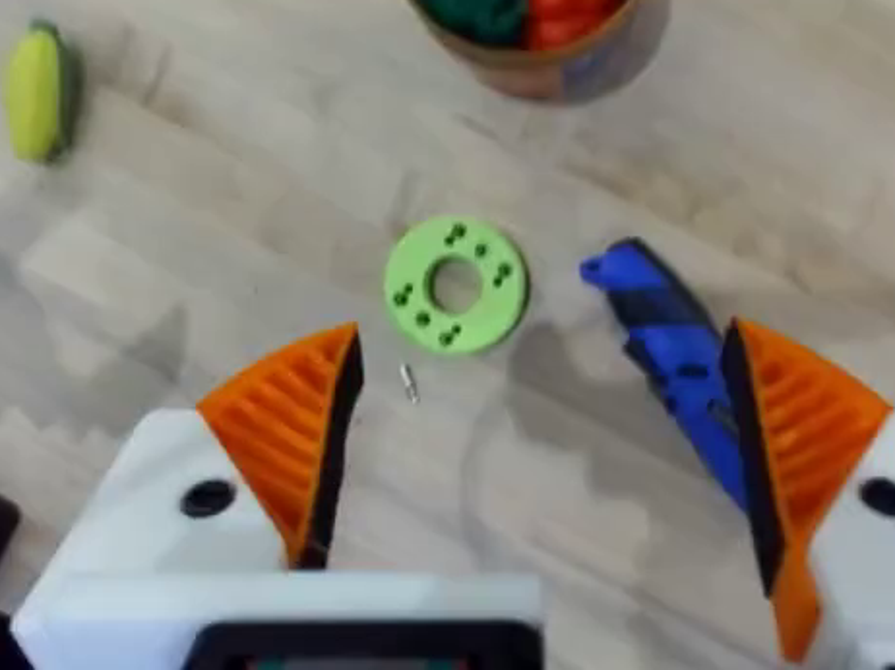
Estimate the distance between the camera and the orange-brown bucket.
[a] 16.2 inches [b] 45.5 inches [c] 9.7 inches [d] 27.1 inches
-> a
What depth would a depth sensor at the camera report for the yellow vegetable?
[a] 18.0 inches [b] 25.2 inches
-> a
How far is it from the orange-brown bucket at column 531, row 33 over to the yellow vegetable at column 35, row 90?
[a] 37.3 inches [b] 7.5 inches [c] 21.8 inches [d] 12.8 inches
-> d
